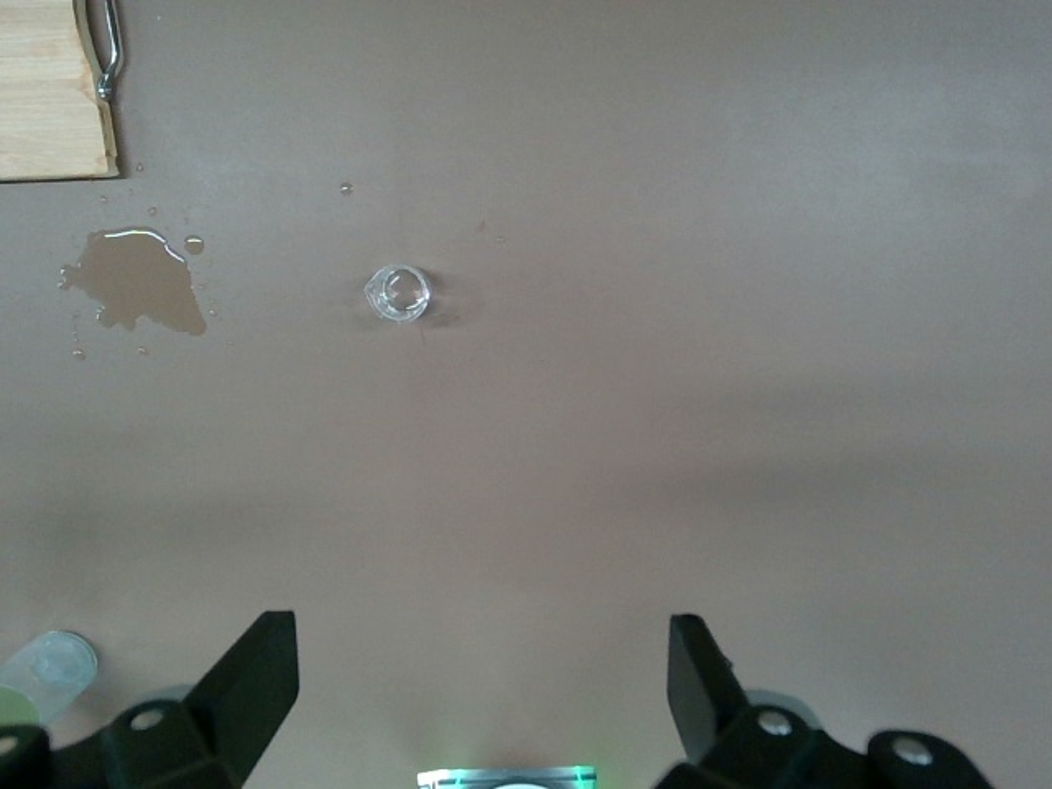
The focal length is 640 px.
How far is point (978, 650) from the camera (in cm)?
67.5
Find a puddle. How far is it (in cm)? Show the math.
Position in the image: (129, 270)
Endpoints: (64, 273), (191, 283)
Size in the image = √((191 - 64)² + (283 - 273)²) = 127 px
True size ≈ 11.5 cm
Depth = focal length · true size / size in the image = 640 · 11.5 / 127 = 58.0 cm
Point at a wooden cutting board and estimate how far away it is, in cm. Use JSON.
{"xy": [56, 127], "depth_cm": 52.4}
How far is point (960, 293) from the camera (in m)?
0.589
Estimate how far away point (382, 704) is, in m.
0.677
